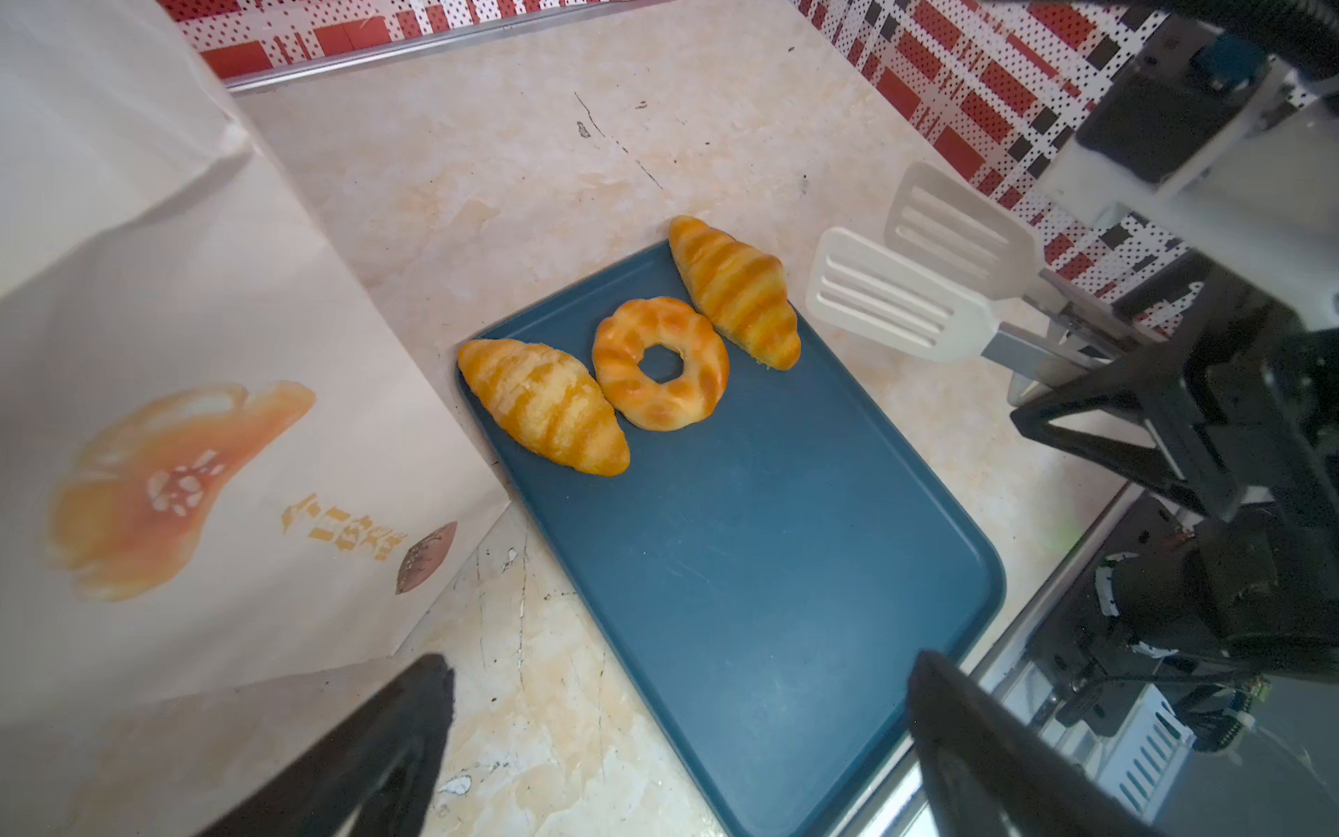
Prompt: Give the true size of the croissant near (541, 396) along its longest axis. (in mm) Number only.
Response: 114

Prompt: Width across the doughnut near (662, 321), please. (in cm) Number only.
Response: 9.9

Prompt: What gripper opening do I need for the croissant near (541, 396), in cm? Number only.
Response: 6.4

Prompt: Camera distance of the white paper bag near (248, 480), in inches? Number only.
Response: 4.9

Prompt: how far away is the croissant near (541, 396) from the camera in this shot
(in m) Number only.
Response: 0.300

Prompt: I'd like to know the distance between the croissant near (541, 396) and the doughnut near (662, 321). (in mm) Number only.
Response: 114

